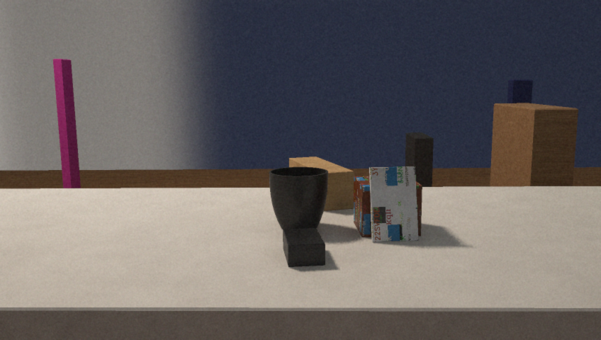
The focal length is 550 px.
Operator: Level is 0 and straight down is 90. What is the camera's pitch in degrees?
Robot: 9 deg.
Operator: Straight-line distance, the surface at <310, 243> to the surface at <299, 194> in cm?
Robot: 11.2 cm.
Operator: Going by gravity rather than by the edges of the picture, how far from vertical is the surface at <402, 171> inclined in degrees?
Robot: 16 deg.
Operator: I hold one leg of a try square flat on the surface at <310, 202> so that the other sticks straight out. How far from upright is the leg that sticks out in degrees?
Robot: 82 deg.
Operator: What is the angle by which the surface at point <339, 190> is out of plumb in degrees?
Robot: 0 deg.
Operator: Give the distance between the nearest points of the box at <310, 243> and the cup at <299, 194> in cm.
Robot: 5.6 cm.
